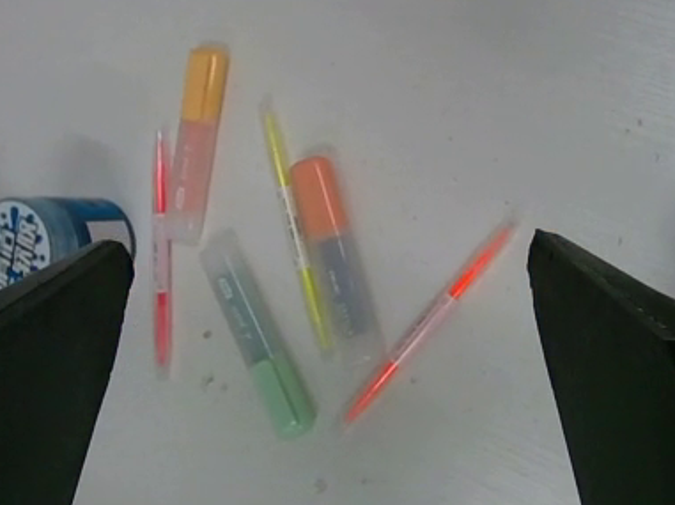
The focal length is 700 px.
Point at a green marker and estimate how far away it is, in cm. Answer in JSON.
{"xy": [275, 378], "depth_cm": 38.8}
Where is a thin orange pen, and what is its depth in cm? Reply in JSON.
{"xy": [477, 264], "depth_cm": 36.6}
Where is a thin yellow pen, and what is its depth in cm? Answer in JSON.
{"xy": [271, 132], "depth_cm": 41.2}
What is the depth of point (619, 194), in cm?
34.7
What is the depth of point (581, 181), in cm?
35.3
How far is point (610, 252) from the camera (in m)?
0.347
